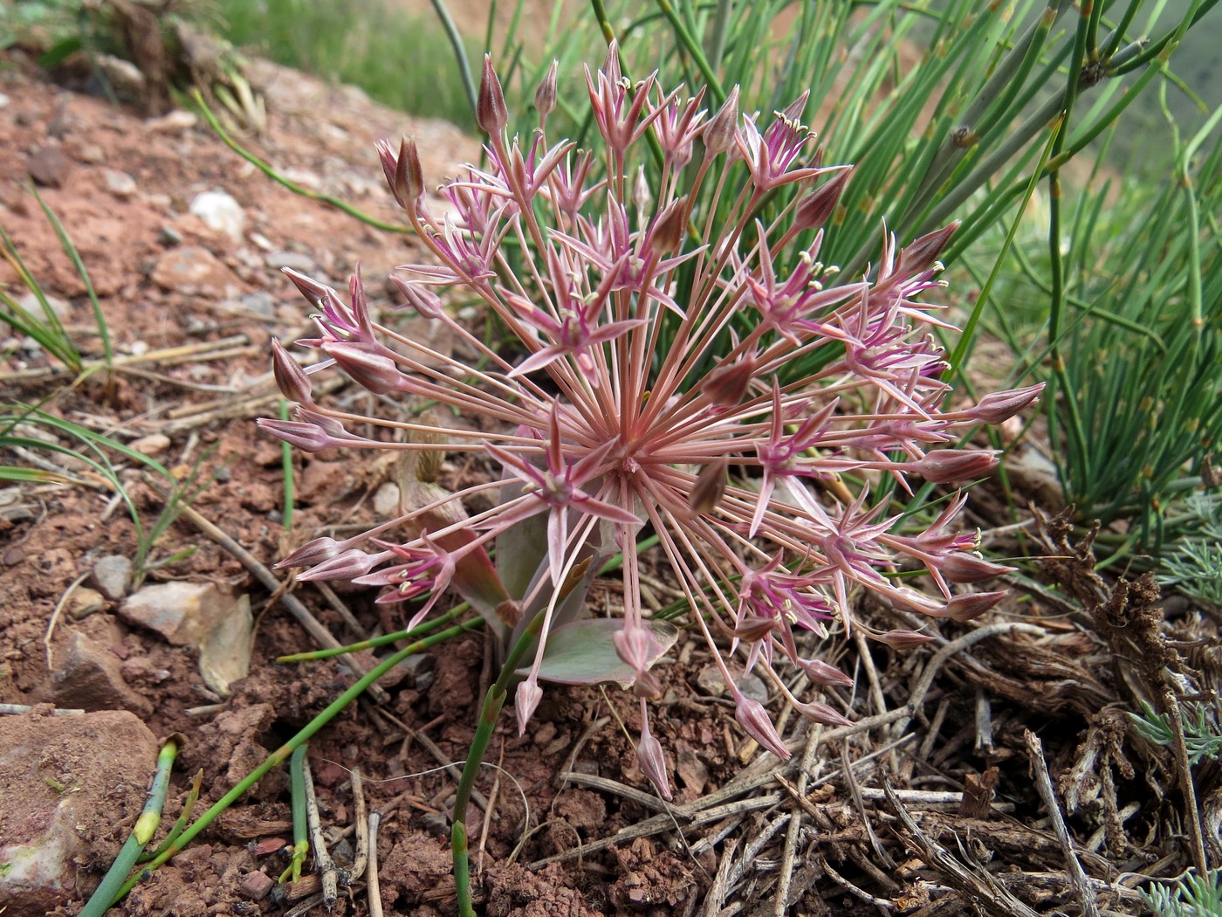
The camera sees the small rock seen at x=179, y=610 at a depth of 16 centimetres.
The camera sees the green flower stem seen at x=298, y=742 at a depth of 14 centimetres.
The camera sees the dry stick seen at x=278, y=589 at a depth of 16 centimetres.
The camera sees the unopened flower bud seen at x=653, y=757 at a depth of 12 centimetres.
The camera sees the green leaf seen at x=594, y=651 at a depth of 13 centimetres.
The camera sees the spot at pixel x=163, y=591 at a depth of 16 centimetres.
